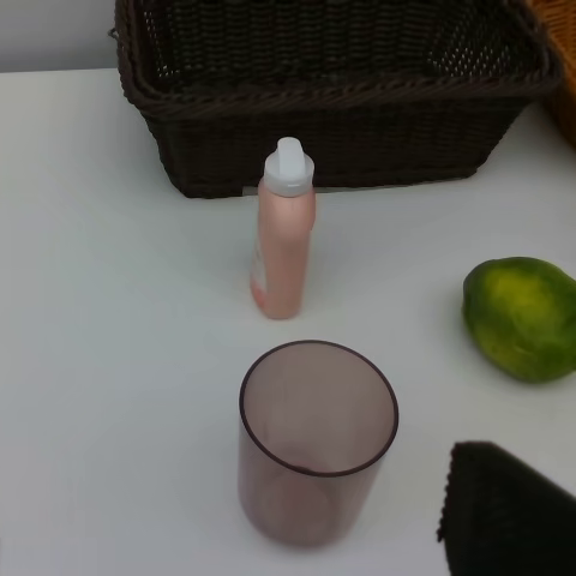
how far should the hand go to the side and up or down to be in front of the dark basket located at (396, 90)
(Unit: millimeters) Count right and up as positive.

[125, 11]

How far do the fingertips need to slide left or right to match up with the fruit? (Unit: millimeters) Positive means right.

178

Along the approach vector, what's the offset from the TCP to the cup? (Unit: millimeters)

214

